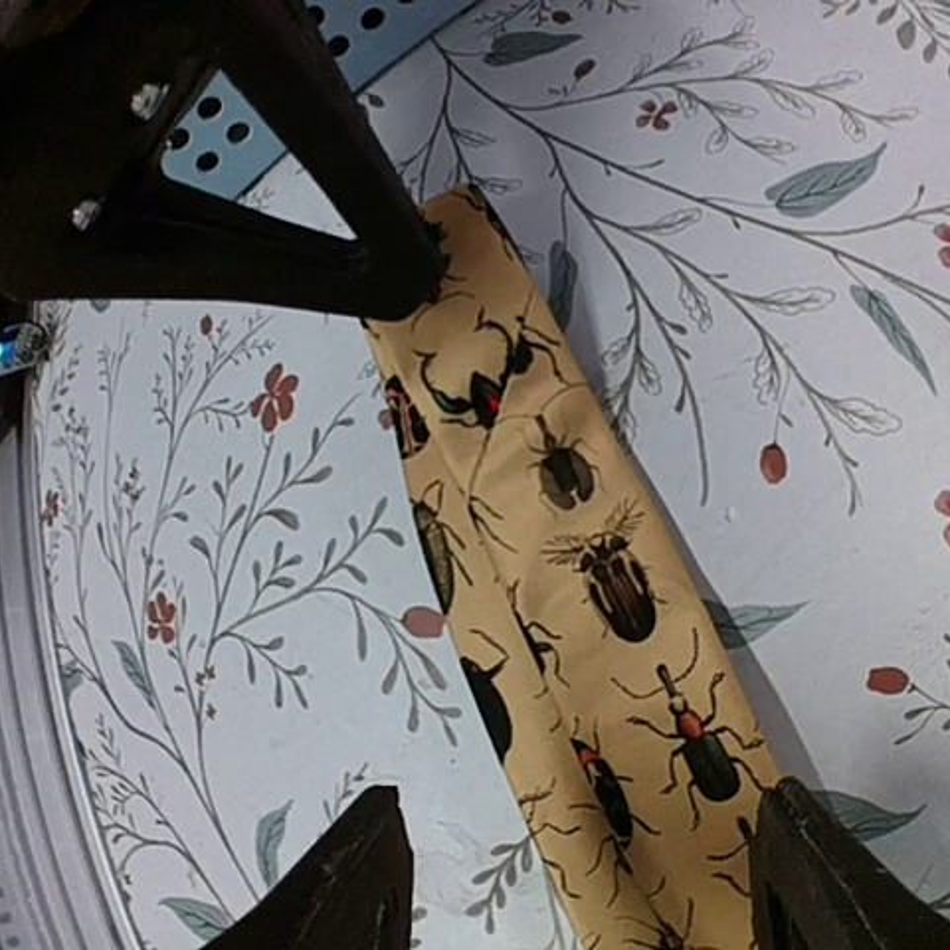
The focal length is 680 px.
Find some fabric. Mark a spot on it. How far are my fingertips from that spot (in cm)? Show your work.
Where the fingertips would meet: pixel (582, 815), depth ≈ 9.3 cm
Fabric: pixel (616, 713), depth ≈ 12.4 cm
Forward = object depth − fingertip depth = 12.4 − 9.3 = 3.1 cm
Right of the fingertips ≈ 0.7 cm
Down from the fingertips ≈ -0.6 cm
Straight-line distance = √(forward² + right² + down²) = √(3.1² + 0.7² + (-0.6)²) = 3.2 cm
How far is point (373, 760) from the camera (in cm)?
14.5
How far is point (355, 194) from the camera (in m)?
0.103
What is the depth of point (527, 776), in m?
0.127
